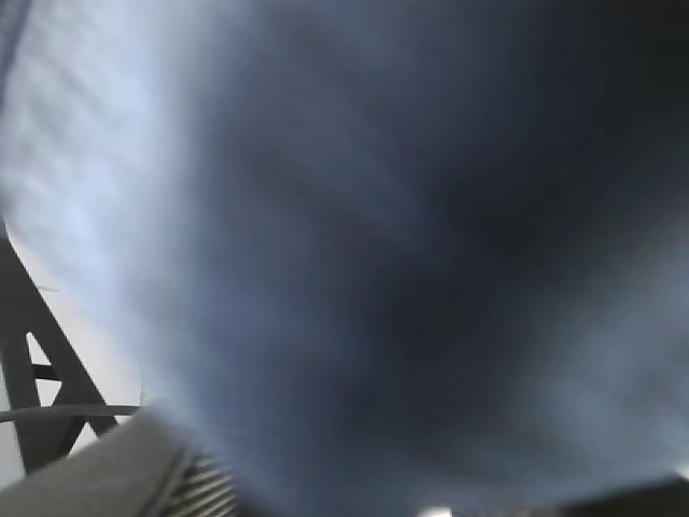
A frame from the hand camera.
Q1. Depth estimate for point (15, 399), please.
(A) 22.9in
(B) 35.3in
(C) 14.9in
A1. (C) 14.9in

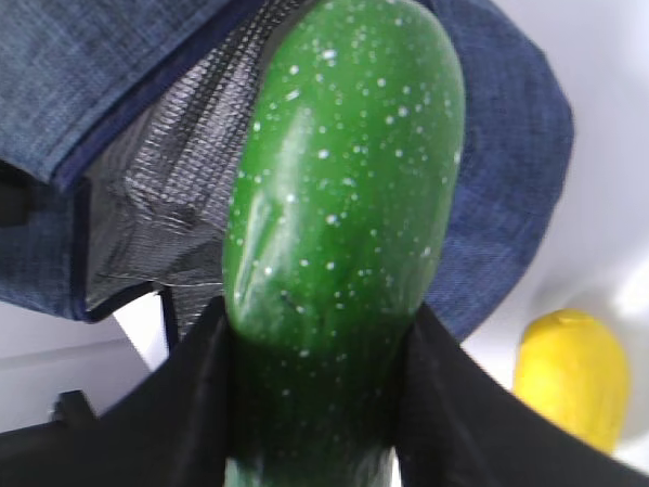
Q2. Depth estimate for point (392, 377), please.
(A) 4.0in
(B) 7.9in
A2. (A) 4.0in

